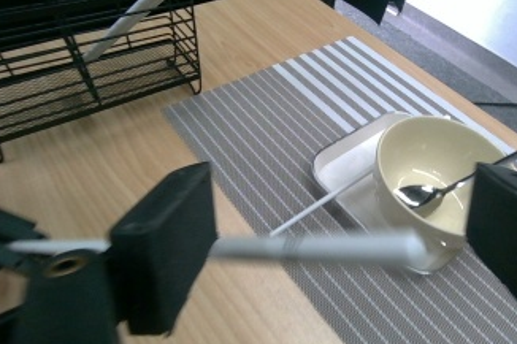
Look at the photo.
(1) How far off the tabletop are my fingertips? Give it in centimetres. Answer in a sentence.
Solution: The drop is 18.1 centimeters.
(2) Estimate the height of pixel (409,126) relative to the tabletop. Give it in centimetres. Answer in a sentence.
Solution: Its height is 6.3 centimeters.
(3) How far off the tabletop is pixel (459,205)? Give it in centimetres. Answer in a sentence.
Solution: It's 1.8 centimeters up.
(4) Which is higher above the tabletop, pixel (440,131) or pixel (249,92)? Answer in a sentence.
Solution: Pixel (440,131) is higher.
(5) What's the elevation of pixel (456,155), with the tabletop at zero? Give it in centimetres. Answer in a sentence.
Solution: Its height is 4.4 centimeters.
